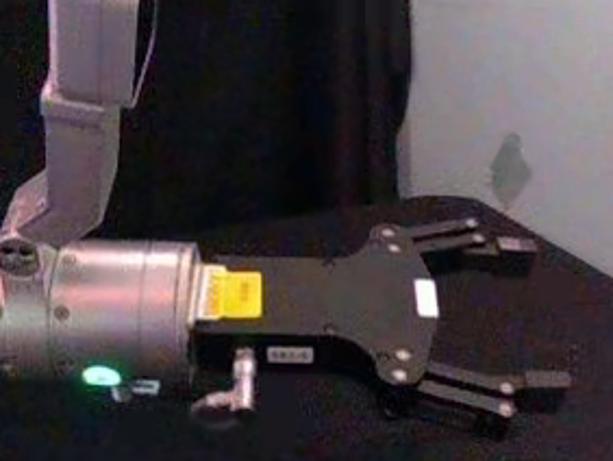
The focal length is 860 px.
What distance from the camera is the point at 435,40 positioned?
88.8cm

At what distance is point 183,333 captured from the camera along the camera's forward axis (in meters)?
0.333

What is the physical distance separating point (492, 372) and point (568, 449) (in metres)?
0.094

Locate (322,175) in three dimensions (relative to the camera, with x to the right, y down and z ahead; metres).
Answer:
(0.021, -0.064, 1.004)

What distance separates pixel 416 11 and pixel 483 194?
21.6cm

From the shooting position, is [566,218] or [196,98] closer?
[566,218]

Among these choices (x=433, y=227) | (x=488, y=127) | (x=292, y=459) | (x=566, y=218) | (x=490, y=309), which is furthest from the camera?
(x=488, y=127)

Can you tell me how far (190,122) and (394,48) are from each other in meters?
0.235

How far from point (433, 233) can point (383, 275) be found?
4.2 centimetres

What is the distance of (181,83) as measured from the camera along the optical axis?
0.939 m

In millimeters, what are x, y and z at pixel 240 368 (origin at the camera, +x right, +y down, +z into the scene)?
(-25, 53, 334)

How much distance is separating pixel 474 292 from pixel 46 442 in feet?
1.089

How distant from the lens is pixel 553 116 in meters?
0.719

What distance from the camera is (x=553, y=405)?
1.072 feet

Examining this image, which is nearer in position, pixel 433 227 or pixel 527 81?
pixel 433 227

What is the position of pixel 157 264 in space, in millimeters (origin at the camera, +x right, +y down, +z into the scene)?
(-56, 13, 341)

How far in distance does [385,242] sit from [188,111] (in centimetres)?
61.3

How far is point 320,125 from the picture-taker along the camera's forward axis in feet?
3.232

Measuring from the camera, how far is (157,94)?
93.4 centimetres

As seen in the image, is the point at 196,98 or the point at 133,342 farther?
the point at 196,98

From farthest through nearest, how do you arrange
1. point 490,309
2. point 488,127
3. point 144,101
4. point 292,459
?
point 144,101 > point 488,127 > point 490,309 > point 292,459

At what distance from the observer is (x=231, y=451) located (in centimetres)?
48.2

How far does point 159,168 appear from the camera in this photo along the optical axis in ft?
3.147
